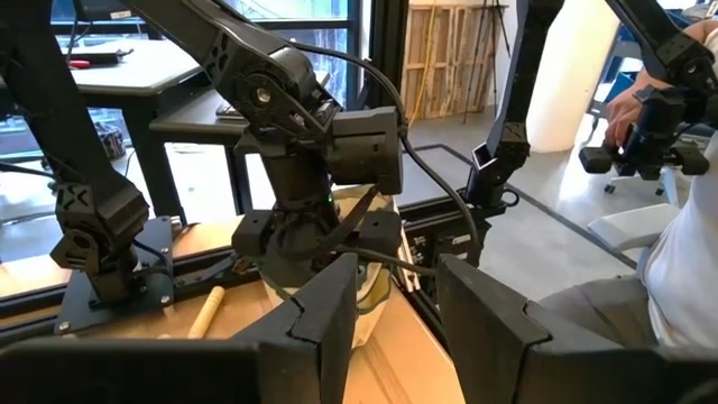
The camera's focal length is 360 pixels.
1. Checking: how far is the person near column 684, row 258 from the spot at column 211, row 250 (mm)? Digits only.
718
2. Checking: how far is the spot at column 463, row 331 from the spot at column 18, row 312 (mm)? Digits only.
589
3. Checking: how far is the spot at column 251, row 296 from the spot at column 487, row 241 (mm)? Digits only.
1677
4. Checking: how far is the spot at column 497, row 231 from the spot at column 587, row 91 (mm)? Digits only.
1667
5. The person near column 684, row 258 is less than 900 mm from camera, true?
yep
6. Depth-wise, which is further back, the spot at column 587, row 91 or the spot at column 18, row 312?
spot at column 587, row 91
